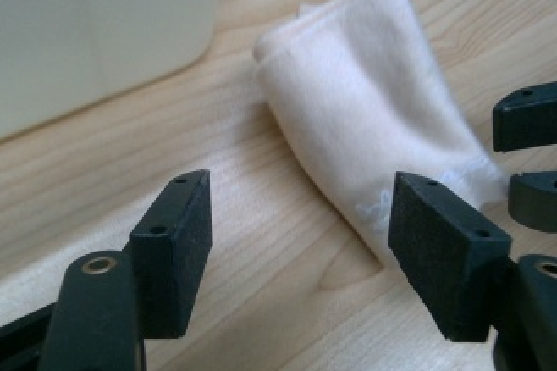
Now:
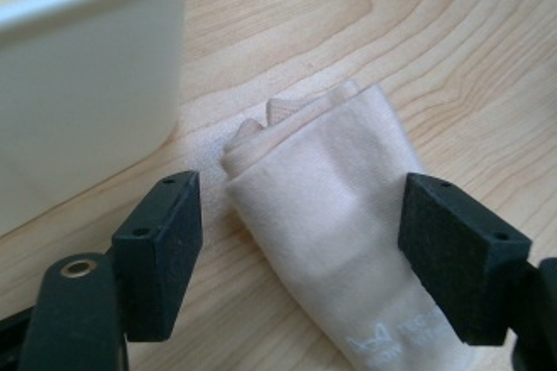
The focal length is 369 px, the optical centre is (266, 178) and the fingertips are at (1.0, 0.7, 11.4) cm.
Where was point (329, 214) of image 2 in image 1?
[345, 93]
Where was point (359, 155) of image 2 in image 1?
[376, 40]
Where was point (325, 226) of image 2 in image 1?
[341, 103]
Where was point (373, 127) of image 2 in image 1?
[388, 13]
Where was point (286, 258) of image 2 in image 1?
[305, 133]
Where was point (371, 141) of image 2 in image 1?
[387, 26]
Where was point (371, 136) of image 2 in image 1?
[387, 21]
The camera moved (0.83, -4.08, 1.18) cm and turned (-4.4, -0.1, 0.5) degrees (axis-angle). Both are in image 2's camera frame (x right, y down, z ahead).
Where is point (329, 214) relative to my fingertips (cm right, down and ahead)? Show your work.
In image 1: (345, 93)
Lens distortion: small
Corrected for the turn = (345, 93) rotated by (4.4, 0.1, -0.5) degrees = (346, 62)
Disparity in y = 62 - 214 = -152 px
Pixels from centre = 62 - 178 = -116 px
Depth = (focal length * move down - pixels from centre * move ahead) / disparity = (369 * (-4.08) - (-116) * 1.18) / (-152) = (-1505.52 - (-136.88)) / (-152) = -1368.64 / (-152) = 9.0 cm
Right of the camera = (x - centre x) * depth / focal length = (329 - 266) * 9.0 / 369 = 1.5 cm
Down from the camera = (y - centre y) * depth / focal length = (214 - 178) * 9.0 / 369 = 0.9 cm
Offset = (right, down, depth) - fingertips = (1.5, 0.9, 9.0) - (1.0, 0.7, 11.4) = (0.5, 0.2, -2.4) cm
Between the fingers? yes
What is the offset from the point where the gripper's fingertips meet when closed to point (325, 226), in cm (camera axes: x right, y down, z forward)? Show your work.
In image 1: (341, 103)
Lens distortion: small
Corrected for the turn = (341, 103) rotated by (4.4, 0.1, -0.5) degrees = (342, 72)
Disparity in y = 72 - 226 = -154 px
Pixels from centre = 72 - 178 = -106 px
Depth = (focal length * move down - pixels from centre * move ahead) / disparity = (369 * (-4.08) - (-106) * 1.18) / (-154) = (-1505.52 - (-125.08)) / (-154) = -1380.44 / (-154) = 9.0 cm
Right of the camera = (x - centre x) * depth / focal length = (325 - 266) * 9.0 / 369 = 1.4 cm
Down from the camera = (y - centre y) * depth / focal length = (226 - 178) * 9.0 / 369 = 1.2 cm
Offset = (right, down, depth) - fingertips = (1.4, 1.2, 9.0) - (1.0, 0.7, 11.4) = (0.4, 0.5, -2.4) cm
Between the fingers? yes
